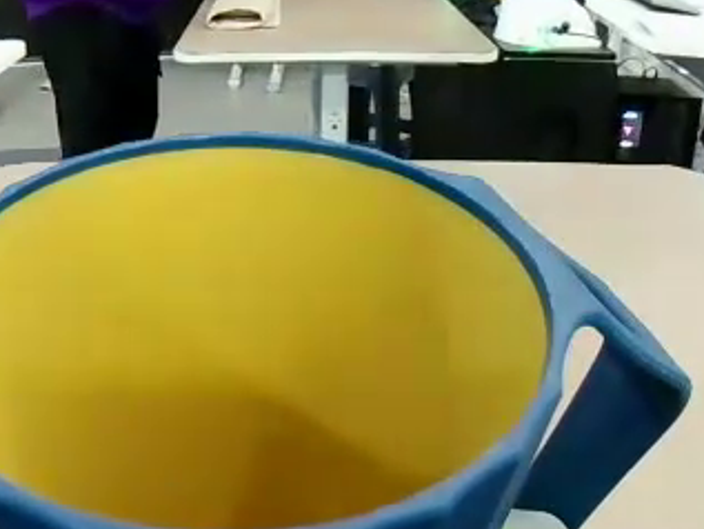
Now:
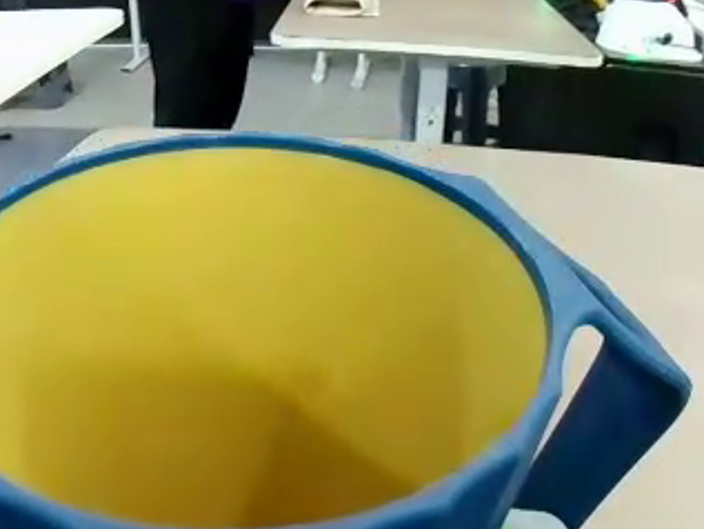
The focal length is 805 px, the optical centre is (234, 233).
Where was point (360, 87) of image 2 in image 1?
[277, 91]
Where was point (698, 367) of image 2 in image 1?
hidden
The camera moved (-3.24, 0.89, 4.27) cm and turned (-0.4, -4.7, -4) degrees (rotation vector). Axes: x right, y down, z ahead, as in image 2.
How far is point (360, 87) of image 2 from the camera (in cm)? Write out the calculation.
Match in image 1: (277, 91)
Lens distortion: small
With the camera's turn undone = (277, 91) rotated by (0.4, 4.7, 4) degrees = (354, 90)
Parallax in x = 354 - 360 = -6 px, too small to triangulate
Estimated depth ~ 366.1 cm
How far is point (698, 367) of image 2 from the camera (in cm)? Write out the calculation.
Match in image 1: hidden, so can't triangulate
Estimated depth ~ 32.1 cm
